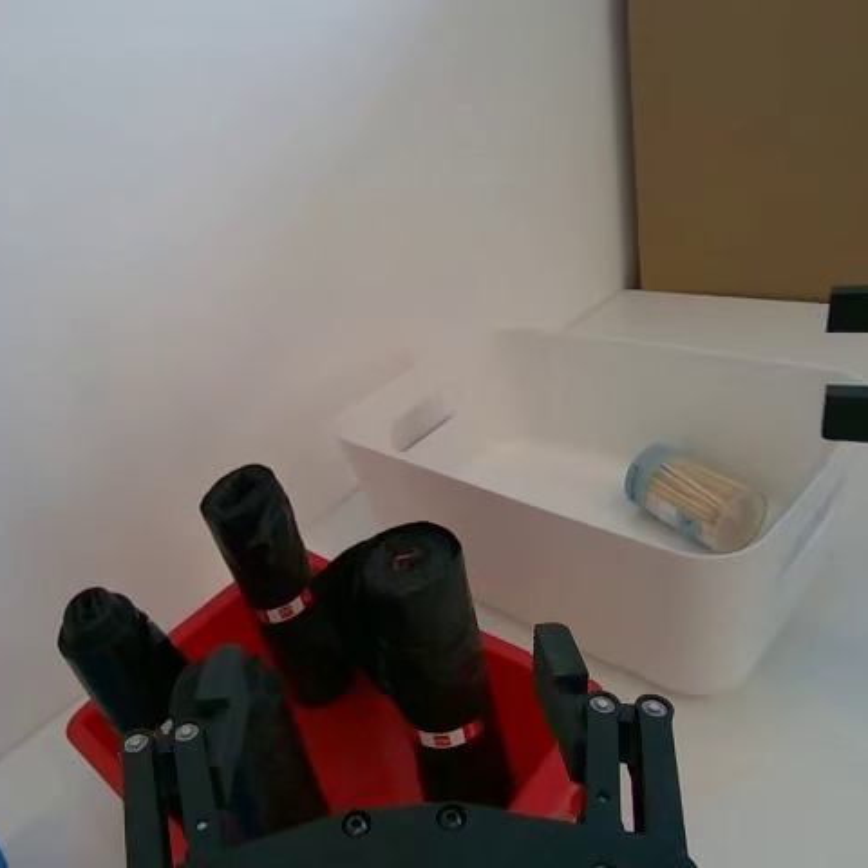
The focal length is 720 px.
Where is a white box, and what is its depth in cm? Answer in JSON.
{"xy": [507, 438], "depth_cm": 63.6}
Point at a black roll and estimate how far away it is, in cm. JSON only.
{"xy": [122, 655], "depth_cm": 32.0}
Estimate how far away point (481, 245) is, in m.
0.72
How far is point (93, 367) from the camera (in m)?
0.47
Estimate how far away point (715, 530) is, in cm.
45.4
